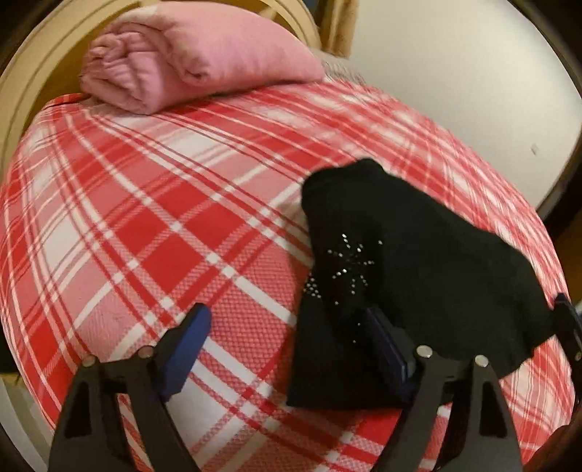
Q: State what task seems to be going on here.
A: Folding clothes
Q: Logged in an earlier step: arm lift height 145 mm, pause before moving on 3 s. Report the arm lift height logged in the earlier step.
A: 145 mm
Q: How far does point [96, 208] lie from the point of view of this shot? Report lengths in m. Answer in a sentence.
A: The camera sees point [96, 208] at a depth of 0.132 m.
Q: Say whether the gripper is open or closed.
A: The gripper is open.
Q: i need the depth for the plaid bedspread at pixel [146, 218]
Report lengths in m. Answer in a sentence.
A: The camera sees the plaid bedspread at pixel [146, 218] at a depth of 0.138 m.
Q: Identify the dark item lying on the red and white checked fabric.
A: It is a black garment, probably a pair of pants.
